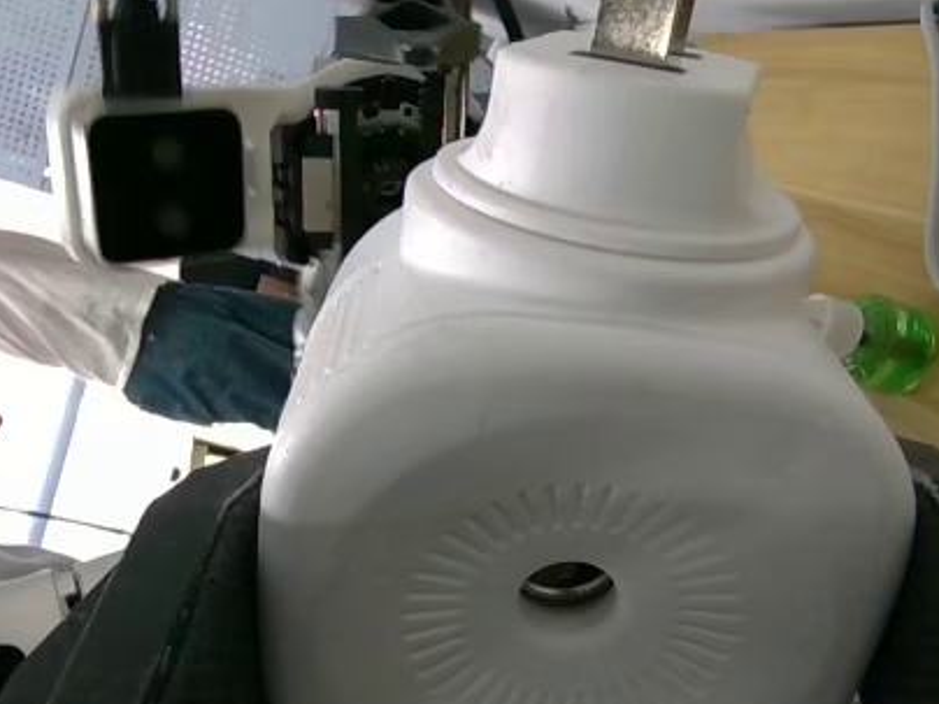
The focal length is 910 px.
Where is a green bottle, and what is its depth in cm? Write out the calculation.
Pixel: (889, 361)
Endpoints: (884, 393), (898, 304)
Apparent size = sqrt((898 - 884)**2 + (393 - 304)**2) = 90 px
True size ~ 4.2 cm
Depth = focal length * true size / apparent size = 910 * 4.2 / 90 = 42.5 cm
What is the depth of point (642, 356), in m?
0.070
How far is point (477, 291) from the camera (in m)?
0.074
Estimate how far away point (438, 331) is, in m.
0.071
